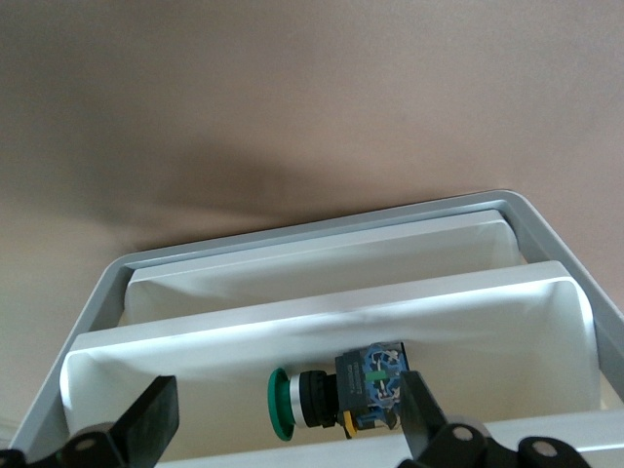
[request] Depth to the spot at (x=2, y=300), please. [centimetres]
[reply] It's about 30.7cm away.
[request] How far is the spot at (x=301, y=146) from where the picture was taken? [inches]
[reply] It's 8.7in away.
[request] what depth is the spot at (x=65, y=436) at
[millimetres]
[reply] I'd say 185mm.
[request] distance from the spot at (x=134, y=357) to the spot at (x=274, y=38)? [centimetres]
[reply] The distance is about 17.9cm.
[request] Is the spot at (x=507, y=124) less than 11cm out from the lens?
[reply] nope
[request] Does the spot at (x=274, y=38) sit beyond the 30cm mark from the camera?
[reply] nope
